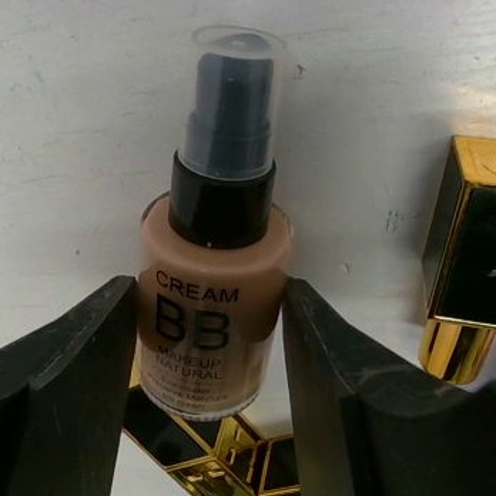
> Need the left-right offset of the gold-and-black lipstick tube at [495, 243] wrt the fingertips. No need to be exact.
6 cm right
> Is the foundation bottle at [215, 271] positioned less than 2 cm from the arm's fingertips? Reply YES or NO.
NO
